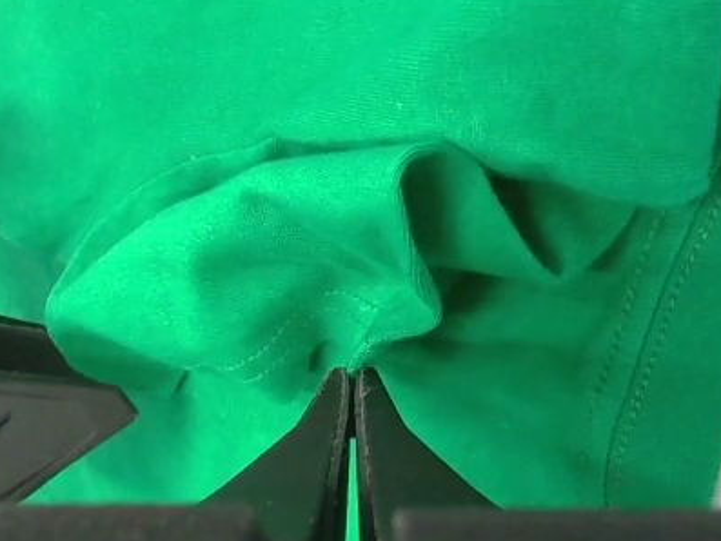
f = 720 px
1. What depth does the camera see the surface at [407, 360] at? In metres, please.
0.172 m
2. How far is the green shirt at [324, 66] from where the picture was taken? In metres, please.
0.172 m
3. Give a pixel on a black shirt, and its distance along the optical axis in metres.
This photo doesn't show any black shirt.
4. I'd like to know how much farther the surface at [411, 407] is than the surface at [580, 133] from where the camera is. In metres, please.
0.061 m
